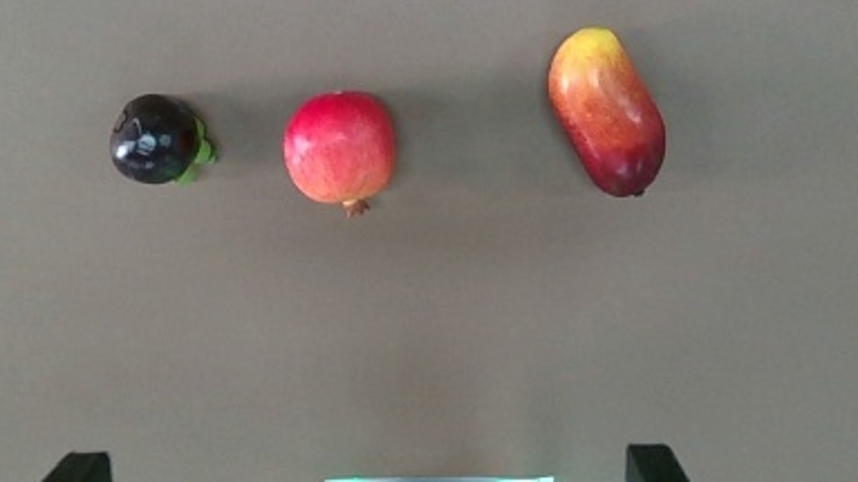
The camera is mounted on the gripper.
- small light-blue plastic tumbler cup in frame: N
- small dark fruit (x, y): <160, 140>
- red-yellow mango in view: Y
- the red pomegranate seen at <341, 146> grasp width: 3 inches
